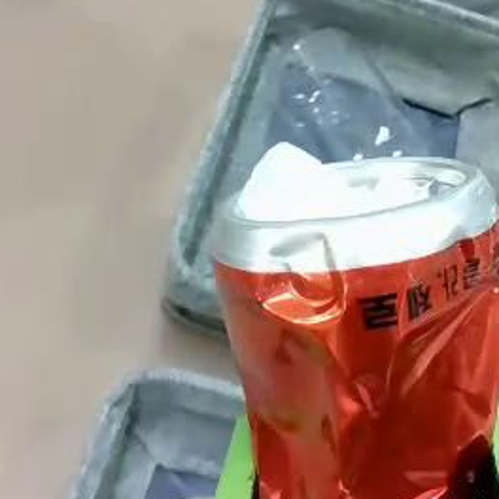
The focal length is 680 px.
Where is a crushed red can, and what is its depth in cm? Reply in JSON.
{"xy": [365, 318], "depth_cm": 10.1}
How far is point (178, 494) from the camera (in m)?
0.406
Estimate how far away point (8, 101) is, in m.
0.527
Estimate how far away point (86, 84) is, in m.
0.544
